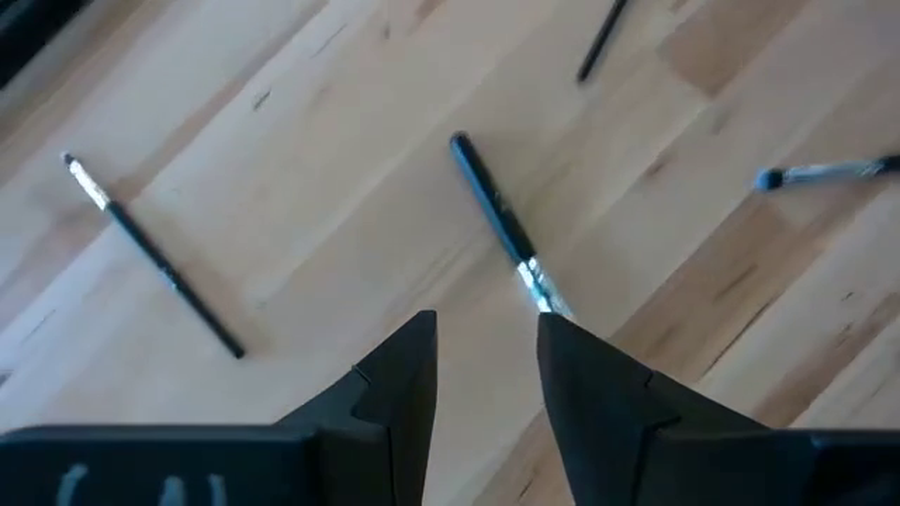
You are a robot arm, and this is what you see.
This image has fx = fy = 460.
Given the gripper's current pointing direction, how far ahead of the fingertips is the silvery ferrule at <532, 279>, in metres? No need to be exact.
~0.11 m.
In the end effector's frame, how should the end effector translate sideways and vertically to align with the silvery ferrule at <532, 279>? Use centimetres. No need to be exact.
3 cm to the right and 3 cm down.
